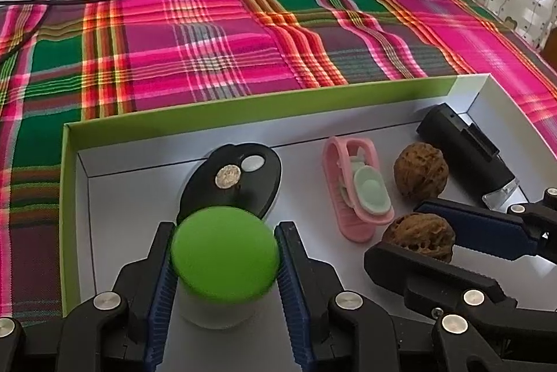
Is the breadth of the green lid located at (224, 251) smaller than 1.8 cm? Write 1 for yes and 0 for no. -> 0
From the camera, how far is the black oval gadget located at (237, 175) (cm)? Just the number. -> 13.2
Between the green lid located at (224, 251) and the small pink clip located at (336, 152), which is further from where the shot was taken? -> small pink clip
